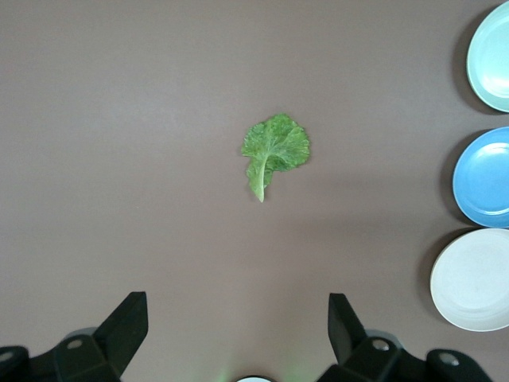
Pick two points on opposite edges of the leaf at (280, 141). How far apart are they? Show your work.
Actual size: about 13.8 cm
Edge pixels: (247, 173), (298, 125)
Apparent size = sqrt((298 - 247)^2 + (173 - 125)^2) = 70 px
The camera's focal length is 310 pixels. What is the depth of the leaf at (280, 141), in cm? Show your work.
Distance = focal length * actual size / apparent size = 310 * 13.8 / 70 = 61.1 cm
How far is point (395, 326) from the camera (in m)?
0.678
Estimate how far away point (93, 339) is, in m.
0.111
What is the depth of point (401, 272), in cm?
65.5
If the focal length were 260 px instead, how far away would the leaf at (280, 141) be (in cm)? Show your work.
Distance = focal length * actual size / apparent size = 260 * 13.8 / 70 = 51.3 cm
